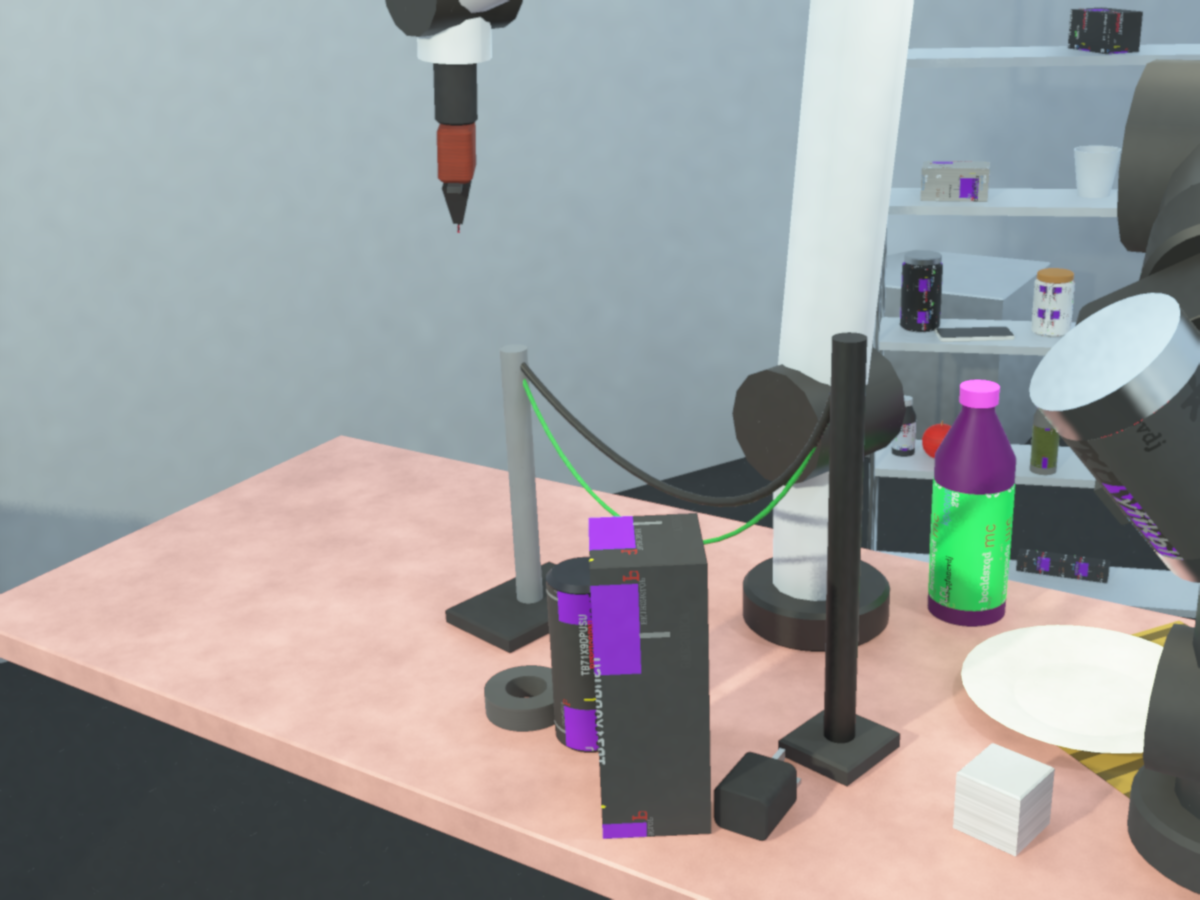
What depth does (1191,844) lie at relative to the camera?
822mm

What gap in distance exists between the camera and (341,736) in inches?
40.51

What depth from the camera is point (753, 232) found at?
3553mm

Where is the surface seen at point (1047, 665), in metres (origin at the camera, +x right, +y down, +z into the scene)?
(0.345, 0.166, 1.072)

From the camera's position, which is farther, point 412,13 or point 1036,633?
point 412,13

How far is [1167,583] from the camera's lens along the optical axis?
2954 millimetres

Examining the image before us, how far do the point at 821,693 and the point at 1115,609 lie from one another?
0.286 metres

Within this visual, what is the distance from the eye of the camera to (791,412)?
1.052m

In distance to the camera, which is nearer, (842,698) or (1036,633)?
(842,698)

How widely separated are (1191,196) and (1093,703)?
1.740 ft

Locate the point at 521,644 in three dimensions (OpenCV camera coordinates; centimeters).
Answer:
(-6.4, 15.9, 113.7)

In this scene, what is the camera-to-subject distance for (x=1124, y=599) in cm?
289.7

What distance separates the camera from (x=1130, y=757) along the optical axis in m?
0.962

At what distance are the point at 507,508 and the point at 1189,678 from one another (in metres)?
0.740

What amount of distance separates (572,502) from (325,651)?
1.147 feet

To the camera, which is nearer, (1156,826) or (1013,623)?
(1156,826)

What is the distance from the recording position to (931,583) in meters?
1.157
